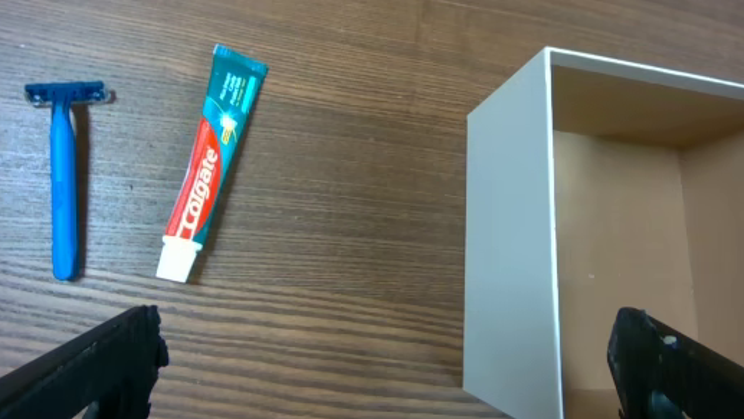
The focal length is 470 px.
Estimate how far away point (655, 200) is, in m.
0.355
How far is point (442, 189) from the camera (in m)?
0.318
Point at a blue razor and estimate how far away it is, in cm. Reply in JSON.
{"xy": [46, 94], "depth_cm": 26.7}
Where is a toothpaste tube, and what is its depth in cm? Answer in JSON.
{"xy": [238, 72], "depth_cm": 29.4}
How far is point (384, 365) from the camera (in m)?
0.282
